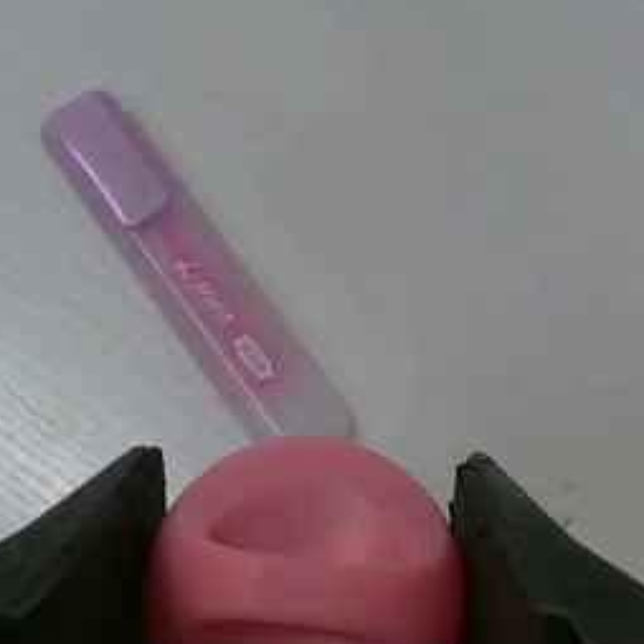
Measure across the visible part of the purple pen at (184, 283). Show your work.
True size ≈ 2.3 cm
Opposite edges: (157, 303), (229, 251)
Apparent size = √((229 - 157)² + (303 - 251)²) = 89 px
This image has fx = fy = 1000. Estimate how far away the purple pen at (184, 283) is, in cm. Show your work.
Distance from the camera = focal length × true size / apparent size = 1000 × 2.3 / 89 = 25.8 cm
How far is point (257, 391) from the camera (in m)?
0.249
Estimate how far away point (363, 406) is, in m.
0.257
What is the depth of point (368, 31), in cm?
28.7
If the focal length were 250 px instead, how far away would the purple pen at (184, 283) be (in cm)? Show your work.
Distance from the camera = focal length × true size / apparent size = 250 × 2.3 / 89 = 6.5 cm
